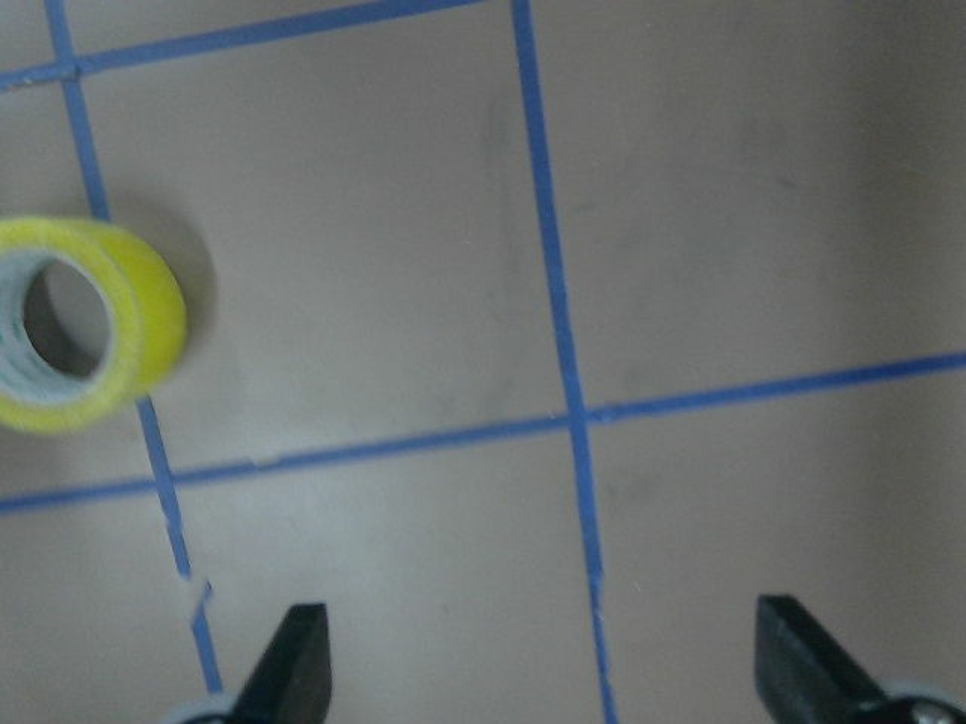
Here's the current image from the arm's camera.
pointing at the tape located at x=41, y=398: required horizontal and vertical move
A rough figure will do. 24 cm left / 2 cm up
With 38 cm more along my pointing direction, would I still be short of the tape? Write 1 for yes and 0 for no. 0
